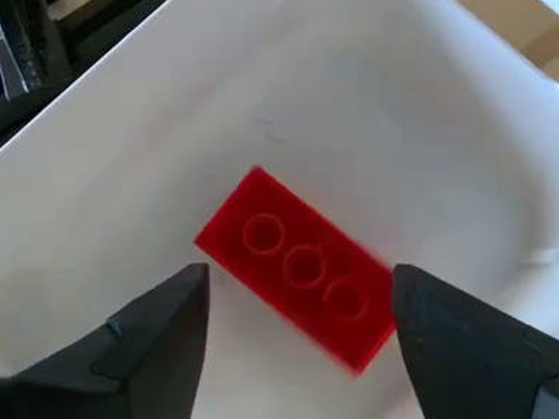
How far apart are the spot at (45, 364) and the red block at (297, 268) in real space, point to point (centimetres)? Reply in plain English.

A straight line from the spot at (45, 364) to the red block at (297, 268) would be 8.8 centimetres long.

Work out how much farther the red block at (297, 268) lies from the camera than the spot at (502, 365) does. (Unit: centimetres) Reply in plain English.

Depth-wise, the red block at (297, 268) exceeds the spot at (502, 365) by 7.4 centimetres.

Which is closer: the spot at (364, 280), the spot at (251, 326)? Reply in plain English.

Comparing how far the spot at (364, 280) and the spot at (251, 326) are from the camera, the nearer is the spot at (364, 280).

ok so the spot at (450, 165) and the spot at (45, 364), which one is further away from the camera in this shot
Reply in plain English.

Looking at the spot at (450, 165) and the spot at (45, 364), the one further back is the spot at (450, 165).

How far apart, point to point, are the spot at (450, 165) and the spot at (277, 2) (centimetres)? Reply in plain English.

Between the spot at (450, 165) and the spot at (277, 2), the distance is 8.5 centimetres.

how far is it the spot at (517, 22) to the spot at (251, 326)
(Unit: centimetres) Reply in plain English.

The direct distance between the spot at (517, 22) and the spot at (251, 326) works out to 15.6 centimetres.

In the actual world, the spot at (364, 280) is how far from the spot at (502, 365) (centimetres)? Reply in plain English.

The distance from the spot at (364, 280) to the spot at (502, 365) is 7.1 centimetres.

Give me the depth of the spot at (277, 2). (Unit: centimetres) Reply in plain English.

The image puts the spot at (277, 2) at a depth of 16.6 centimetres.

